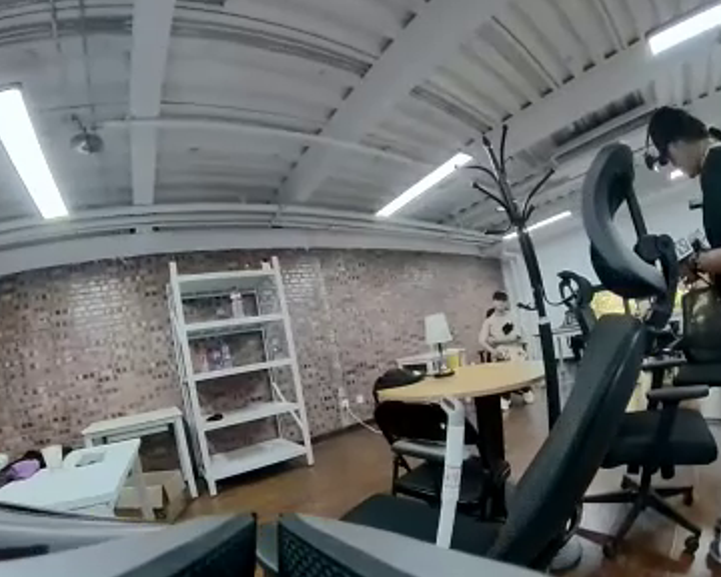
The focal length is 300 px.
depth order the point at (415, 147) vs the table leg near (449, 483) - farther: The point at (415, 147)
